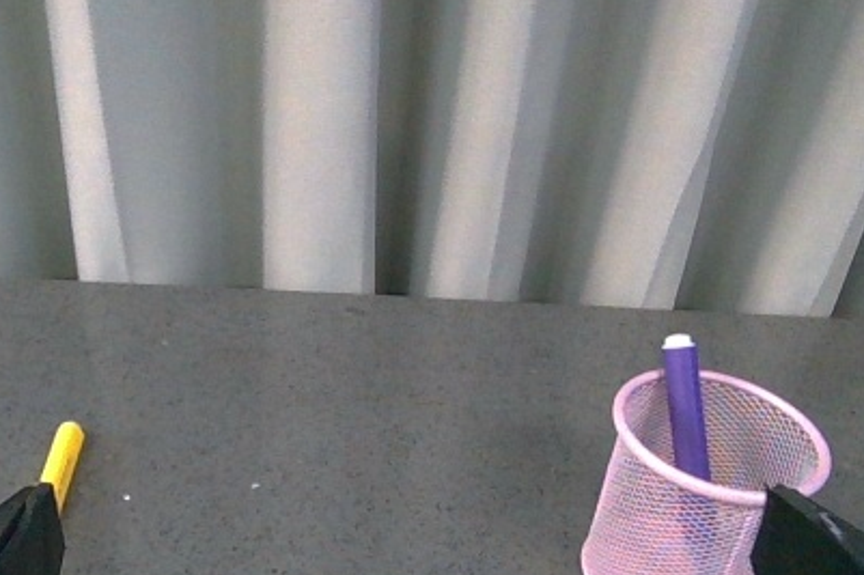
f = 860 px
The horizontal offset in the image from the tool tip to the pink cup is 148 mm right.
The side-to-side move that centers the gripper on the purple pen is 161 mm right.
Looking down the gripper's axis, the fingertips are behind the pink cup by 190 mm.
